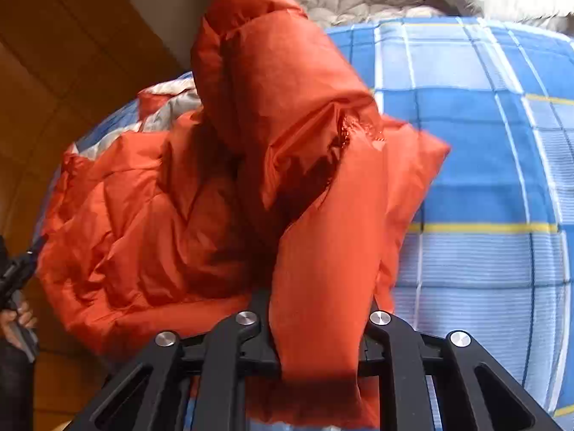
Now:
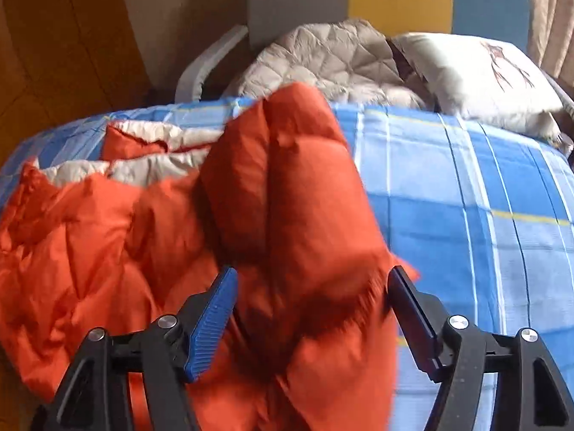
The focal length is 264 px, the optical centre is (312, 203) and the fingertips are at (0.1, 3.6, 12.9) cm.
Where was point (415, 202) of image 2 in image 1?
[442, 90]
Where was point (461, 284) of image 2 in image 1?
[503, 164]
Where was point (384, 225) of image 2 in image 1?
[413, 116]
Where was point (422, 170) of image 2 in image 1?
[445, 64]
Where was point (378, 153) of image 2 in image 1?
[398, 56]
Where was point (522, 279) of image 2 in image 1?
[571, 162]
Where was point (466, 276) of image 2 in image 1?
[508, 157]
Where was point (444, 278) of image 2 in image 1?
[484, 158]
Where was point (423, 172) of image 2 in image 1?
[446, 65]
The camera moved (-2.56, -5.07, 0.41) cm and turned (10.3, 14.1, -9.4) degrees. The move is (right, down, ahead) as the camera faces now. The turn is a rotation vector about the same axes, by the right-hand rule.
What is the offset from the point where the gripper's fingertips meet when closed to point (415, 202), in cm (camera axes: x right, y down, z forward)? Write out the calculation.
In image 1: (442, 90)
Lens distortion: too large to triangulate
Estimated depth ≈ 26.9 cm
Right of the camera ≈ 11.1 cm
Down from the camera ≈ 0.0 cm
From the fingertips = (right, down, depth) − fingertips = (11.1, 0.0, 26.9) − (0.1, 3.6, 12.9) = (11.0, -3.6, 14.0) cm
Is that point where the fingertips would close? no
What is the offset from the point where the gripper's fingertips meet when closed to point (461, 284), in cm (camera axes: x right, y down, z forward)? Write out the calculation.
In image 1: (503, 164)
Lens distortion: too large to triangulate
Estimated depth ≈ 21.3 cm
Right of the camera ≈ 14.1 cm
Down from the camera ≈ 7.8 cm
From the fingertips = (right, down, depth) − fingertips = (14.1, 7.8, 21.3) − (0.1, 3.6, 12.9) = (14.0, 4.2, 8.4) cm
Is that point where the fingertips would close? no
